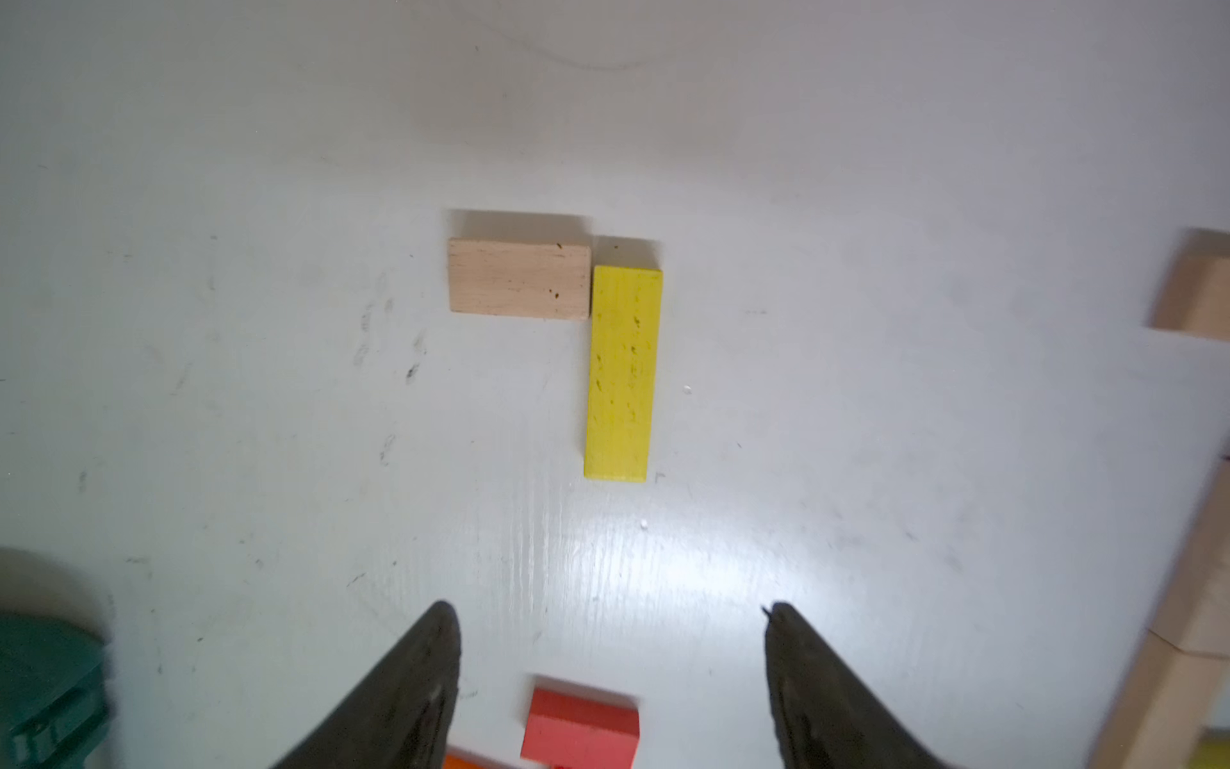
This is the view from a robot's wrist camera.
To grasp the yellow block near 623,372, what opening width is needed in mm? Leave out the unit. 28
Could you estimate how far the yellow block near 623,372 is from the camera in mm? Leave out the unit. 185
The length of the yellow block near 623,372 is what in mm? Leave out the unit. 88
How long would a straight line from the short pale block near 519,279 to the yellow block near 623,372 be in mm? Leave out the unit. 57
